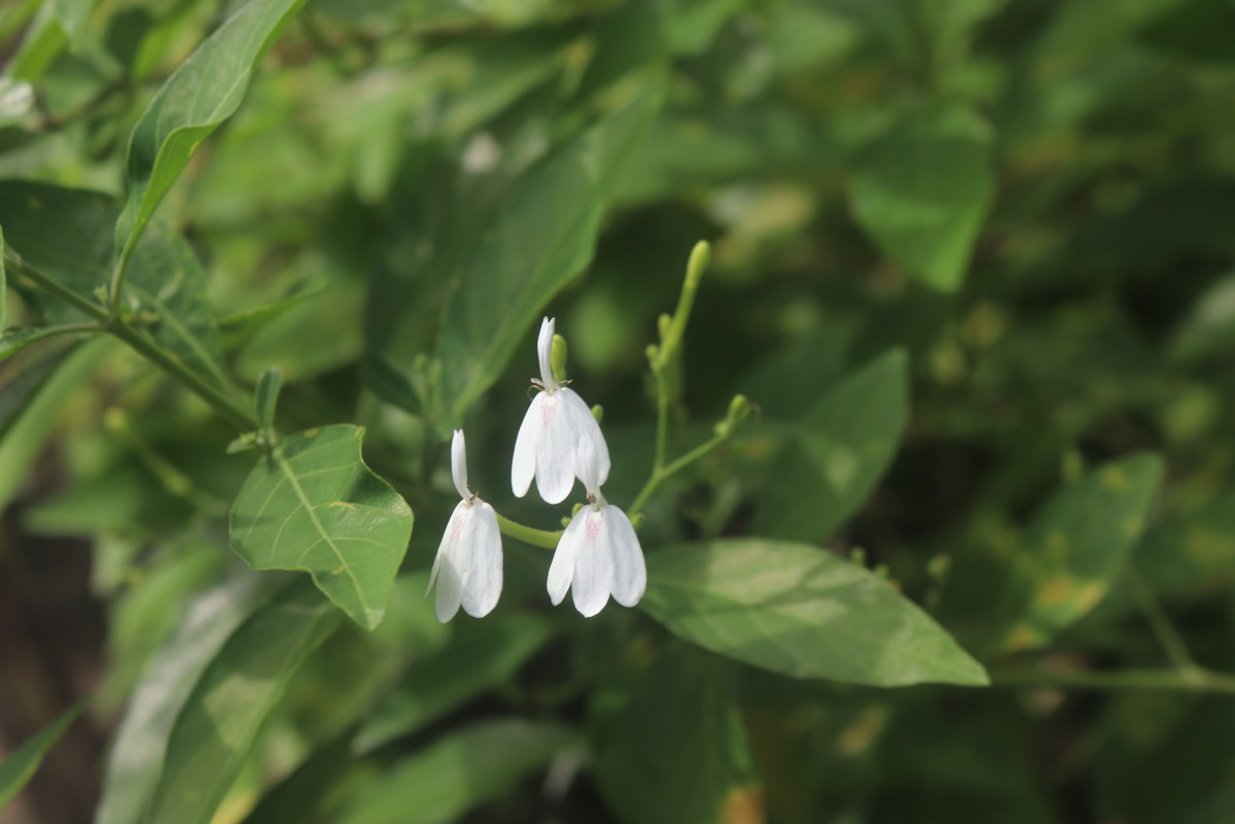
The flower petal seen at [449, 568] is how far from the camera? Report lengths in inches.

About 9.5 inches.

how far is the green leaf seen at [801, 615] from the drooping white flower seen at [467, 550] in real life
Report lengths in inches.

About 2.1 inches.

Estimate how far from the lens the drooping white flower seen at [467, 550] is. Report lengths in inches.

About 9.5 inches.

